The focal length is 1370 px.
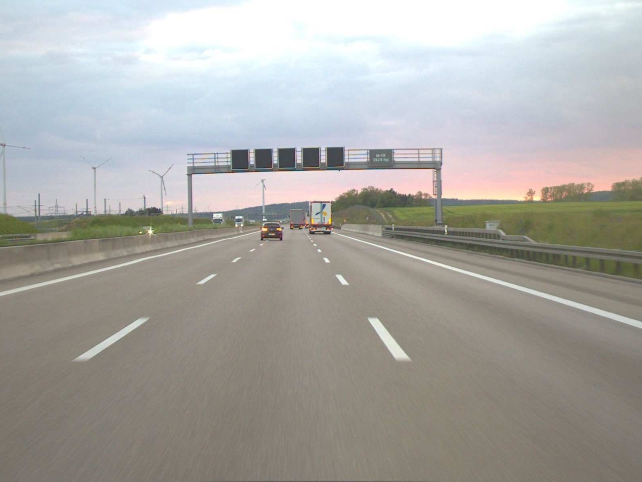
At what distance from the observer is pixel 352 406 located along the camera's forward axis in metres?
11.4

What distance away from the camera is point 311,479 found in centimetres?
810

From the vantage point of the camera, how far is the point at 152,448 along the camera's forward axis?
9078 mm

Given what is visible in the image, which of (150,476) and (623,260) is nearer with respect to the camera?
(150,476)

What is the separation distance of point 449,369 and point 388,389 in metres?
1.94

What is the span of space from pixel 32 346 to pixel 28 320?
13.0 feet

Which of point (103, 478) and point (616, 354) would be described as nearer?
point (103, 478)

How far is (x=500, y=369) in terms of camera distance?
14.2 m

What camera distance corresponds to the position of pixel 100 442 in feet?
30.8

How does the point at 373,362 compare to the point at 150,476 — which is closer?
the point at 150,476

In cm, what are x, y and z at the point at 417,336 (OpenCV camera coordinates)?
(126, 124, 1797)

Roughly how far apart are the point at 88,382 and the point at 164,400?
57.7 inches

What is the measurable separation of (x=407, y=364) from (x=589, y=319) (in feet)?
24.5

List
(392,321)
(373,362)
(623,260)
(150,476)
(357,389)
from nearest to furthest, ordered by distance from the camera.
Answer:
(150,476)
(357,389)
(373,362)
(392,321)
(623,260)

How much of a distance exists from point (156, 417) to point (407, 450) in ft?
7.59

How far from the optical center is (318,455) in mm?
8890

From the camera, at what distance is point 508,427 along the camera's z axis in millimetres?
10199

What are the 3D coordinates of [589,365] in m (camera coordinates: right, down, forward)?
(2.85, 1.31, 14.63)

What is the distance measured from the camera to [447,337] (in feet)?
59.0

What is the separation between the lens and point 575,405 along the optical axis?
37.7 ft

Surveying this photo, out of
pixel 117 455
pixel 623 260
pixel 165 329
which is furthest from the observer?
pixel 623 260

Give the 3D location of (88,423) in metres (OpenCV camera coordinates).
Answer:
(-1.73, 1.35, 10.24)

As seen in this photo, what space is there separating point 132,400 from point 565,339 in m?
7.94
